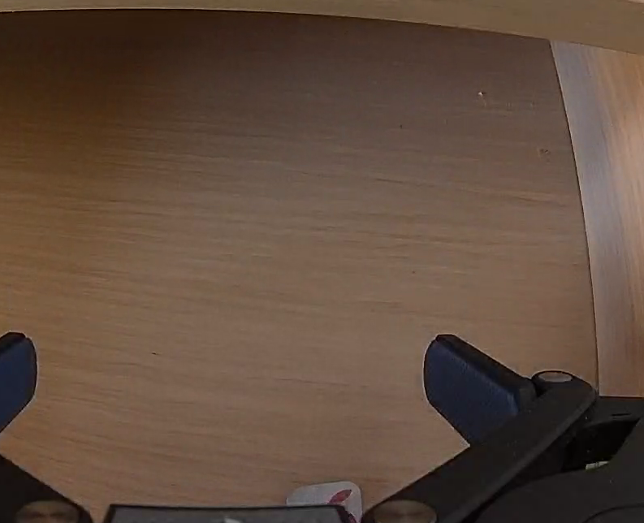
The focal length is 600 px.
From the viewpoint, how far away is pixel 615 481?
0.07m

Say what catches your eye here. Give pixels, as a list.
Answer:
- open drawer (187, 232)

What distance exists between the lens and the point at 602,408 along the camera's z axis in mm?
86

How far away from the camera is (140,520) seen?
59mm

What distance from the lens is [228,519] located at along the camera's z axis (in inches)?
2.38

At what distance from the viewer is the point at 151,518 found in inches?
2.32
